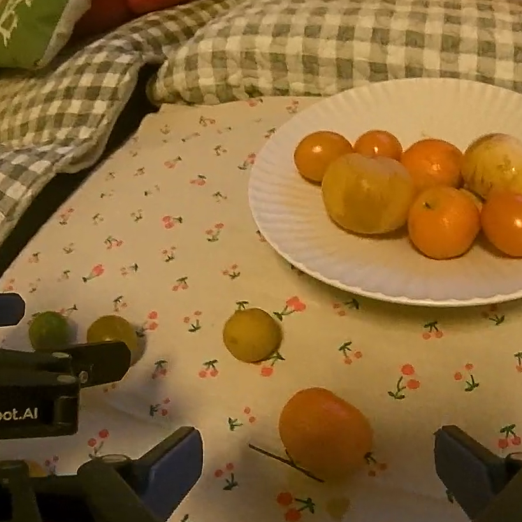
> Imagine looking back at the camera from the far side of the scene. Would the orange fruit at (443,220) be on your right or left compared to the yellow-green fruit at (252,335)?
left
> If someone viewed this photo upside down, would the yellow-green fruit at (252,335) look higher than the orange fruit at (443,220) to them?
yes
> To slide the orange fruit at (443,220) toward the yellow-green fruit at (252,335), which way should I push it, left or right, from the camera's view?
left
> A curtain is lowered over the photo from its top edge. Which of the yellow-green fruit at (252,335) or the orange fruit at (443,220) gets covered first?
the orange fruit
